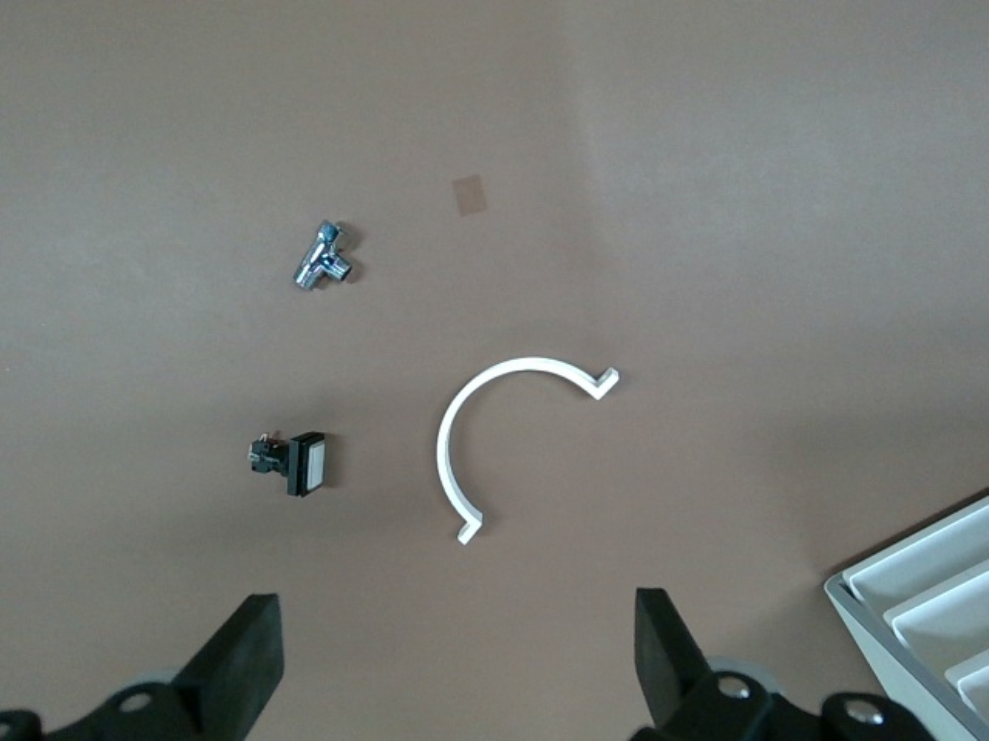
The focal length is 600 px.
Compute the x-y correction (tool frame, no approach) needed to point the gripper at the white curved clip near (595, 386). [millimetres] A rough figure will do.
89 right and 25 up
Approach-axis distance from fingertips to the white curved clip near (595, 386), please. [millimetres] A rough figure will do. Digits only.
332
